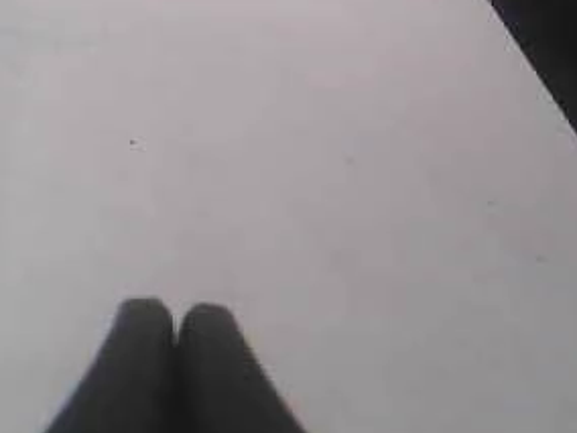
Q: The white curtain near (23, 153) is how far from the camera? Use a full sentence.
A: No white curtain in view, so I can't say.
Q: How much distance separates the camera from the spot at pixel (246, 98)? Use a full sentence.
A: The spot at pixel (246, 98) appears at a camera distance of 44.2 cm.
